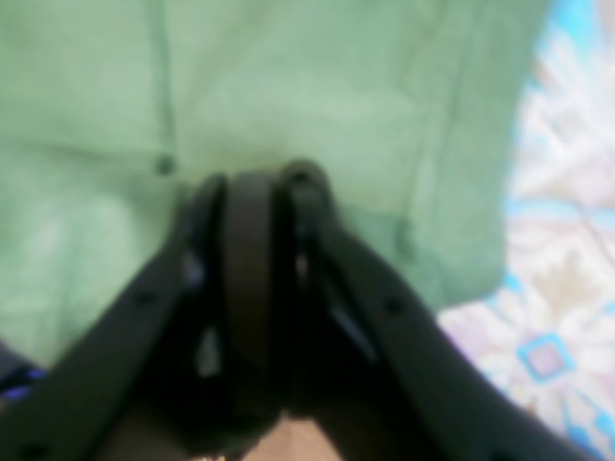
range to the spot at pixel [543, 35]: 15.6 cm
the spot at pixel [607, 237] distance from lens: 16.1 cm
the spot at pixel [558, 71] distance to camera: 16.0 cm
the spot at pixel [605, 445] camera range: 16.4 cm
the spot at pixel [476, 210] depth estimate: 15.7 cm
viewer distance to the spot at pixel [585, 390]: 16.5 cm
